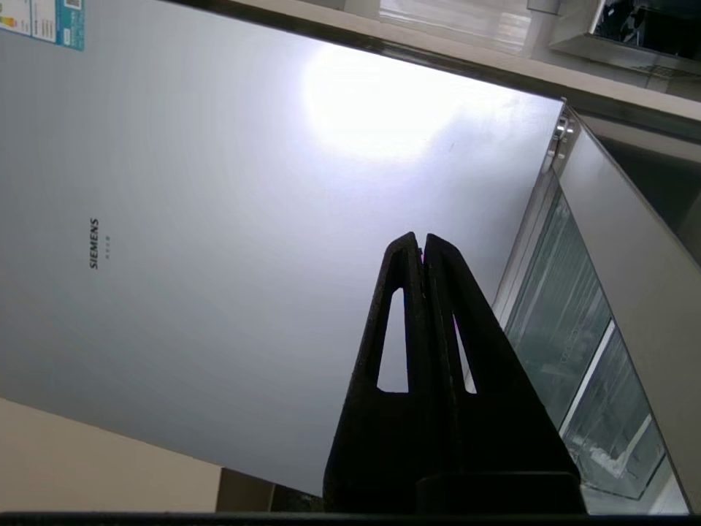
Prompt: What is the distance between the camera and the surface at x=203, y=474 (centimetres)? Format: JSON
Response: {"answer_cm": 85.7}

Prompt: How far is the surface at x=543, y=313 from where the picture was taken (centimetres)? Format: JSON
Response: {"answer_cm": 65.5}

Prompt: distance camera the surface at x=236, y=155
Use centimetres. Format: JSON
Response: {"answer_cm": 56.9}

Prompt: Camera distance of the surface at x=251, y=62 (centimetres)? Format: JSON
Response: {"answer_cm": 53.0}

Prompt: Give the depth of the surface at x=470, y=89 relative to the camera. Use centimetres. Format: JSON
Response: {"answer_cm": 49.2}

